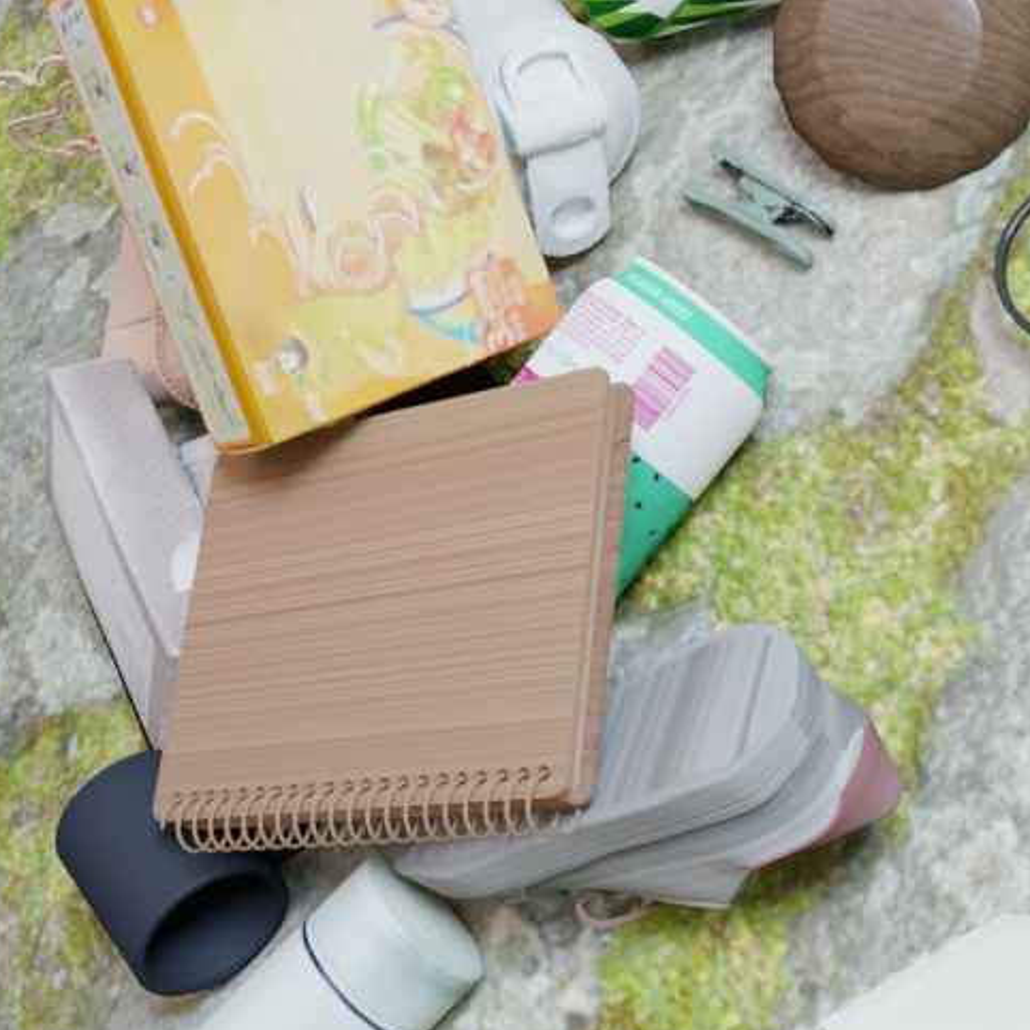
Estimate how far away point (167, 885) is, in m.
0.80
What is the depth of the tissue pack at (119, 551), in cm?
89.6
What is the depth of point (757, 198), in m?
0.83
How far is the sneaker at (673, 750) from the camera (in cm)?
73.2
